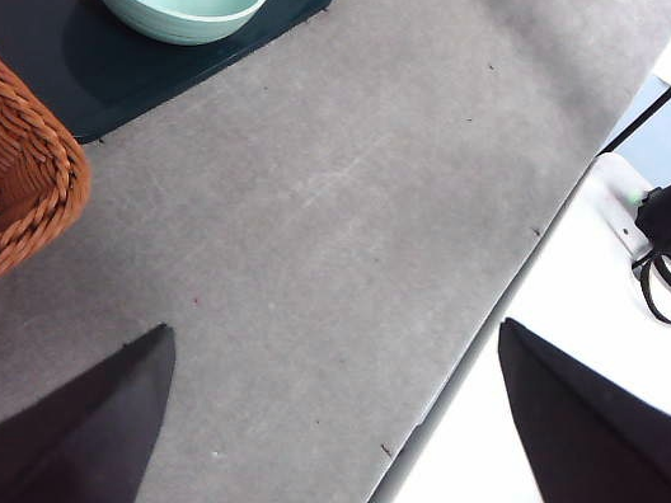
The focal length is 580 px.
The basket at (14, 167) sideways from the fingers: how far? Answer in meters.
left by 0.157
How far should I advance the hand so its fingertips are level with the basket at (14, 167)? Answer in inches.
6.4
